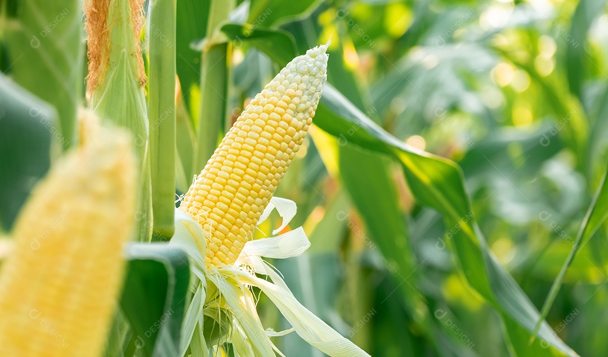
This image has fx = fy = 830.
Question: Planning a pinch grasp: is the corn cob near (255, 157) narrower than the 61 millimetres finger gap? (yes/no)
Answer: Yes.

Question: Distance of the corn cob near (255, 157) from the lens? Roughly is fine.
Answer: The corn cob near (255, 157) sits about 569 millimetres away.

